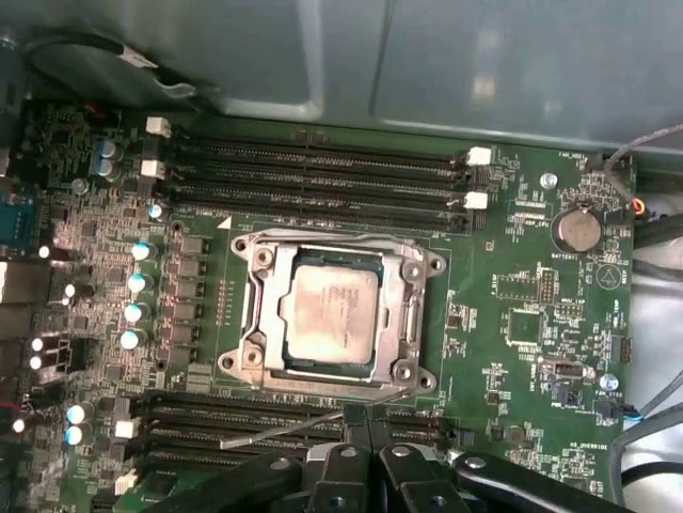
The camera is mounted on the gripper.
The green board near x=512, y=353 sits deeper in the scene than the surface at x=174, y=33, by 0.051 m.
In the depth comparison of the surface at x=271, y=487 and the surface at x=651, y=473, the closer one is the surface at x=271, y=487.
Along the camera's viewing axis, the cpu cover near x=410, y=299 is 0.197 m out.
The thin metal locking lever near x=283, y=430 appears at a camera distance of 0.195 m.
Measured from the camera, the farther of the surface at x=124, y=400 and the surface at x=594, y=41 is the surface at x=124, y=400.
